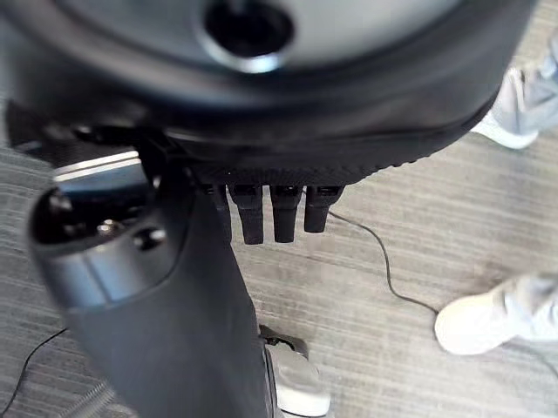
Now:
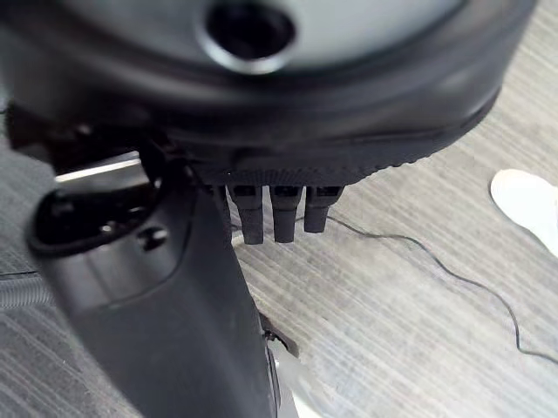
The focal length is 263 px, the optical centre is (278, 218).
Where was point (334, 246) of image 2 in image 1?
[282, 282]
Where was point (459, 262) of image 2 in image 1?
[401, 249]
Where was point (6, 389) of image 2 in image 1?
out of view
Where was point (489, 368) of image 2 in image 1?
[466, 339]
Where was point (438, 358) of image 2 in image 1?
[417, 349]
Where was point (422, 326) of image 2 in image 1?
[391, 325]
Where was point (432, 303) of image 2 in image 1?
[391, 299]
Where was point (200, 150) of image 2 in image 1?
on the gripper
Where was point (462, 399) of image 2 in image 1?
[454, 378]
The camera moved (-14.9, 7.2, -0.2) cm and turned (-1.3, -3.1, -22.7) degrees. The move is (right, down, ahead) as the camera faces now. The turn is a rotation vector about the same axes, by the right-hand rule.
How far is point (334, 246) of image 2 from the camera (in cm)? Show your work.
In image 1: (282, 282)
Lens distortion: small
Corrected for the turn = (282, 282) rotated by (1.3, 3.1, 22.7) degrees = (272, 275)
Parallax in x = 272 - 334 = -62 px
Pixels from centre = 272 - 278 = -6 px
Depth = (focal length · move right - pixels from centre · move ahead) / parallax = (263 · (-14.9) - (-6) · (-0.2)) / (-62) = (-3918.7 - 1.2) / (-62) = -3919.9 / (-62) = 63.2 cm
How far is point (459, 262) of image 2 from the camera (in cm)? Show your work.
In image 1: (401, 249)
Lens distortion: small
Corrected for the turn = (401, 249) rotated by (1.3, 3.1, 22.7) degrees = (397, 293)
Parallax in x = 397 - 459 = -62 px
Pixels from centre = 397 - 278 = 119 px
Depth = (focal length · move right - pixels from centre · move ahead) / parallax = (263 · (-14.9) - 119 · (-0.2)) / (-62) = (-3918.7 - (-23.8)) / (-62) = -3894.9 / (-62) = 62.8 cm
